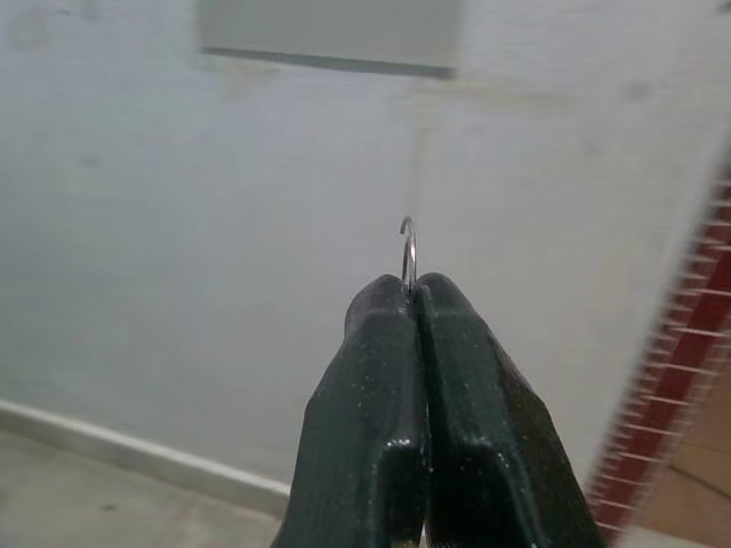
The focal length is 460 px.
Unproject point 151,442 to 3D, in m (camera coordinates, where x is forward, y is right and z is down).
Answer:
(0.963, -0.441, 0.368)

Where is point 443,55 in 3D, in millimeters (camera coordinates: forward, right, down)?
(487, 85, -221)

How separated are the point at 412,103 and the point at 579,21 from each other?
6.99 inches

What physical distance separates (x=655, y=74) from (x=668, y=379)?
346 millimetres

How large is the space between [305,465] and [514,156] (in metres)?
0.508

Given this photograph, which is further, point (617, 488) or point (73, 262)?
point (73, 262)

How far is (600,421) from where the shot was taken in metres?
0.633

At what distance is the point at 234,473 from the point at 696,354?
80.8cm

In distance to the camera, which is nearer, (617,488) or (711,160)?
(711,160)

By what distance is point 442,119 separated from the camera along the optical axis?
516 millimetres

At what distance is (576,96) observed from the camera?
470 mm

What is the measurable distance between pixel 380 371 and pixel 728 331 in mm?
590

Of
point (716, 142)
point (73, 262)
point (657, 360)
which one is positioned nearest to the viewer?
point (716, 142)

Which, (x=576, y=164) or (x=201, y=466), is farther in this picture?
(x=201, y=466)

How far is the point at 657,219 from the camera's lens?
0.499m

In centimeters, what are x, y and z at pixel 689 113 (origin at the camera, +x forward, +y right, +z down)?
(44.9, 31.7, -14.8)

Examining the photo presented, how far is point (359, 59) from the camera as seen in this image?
51.4cm

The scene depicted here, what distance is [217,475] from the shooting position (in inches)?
36.41

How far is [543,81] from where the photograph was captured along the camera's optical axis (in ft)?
1.551

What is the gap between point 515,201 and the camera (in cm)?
53.4

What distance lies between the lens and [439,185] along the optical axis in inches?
21.67

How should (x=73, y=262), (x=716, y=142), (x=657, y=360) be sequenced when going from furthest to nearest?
(x=73, y=262) > (x=657, y=360) > (x=716, y=142)

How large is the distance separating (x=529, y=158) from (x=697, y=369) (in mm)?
314
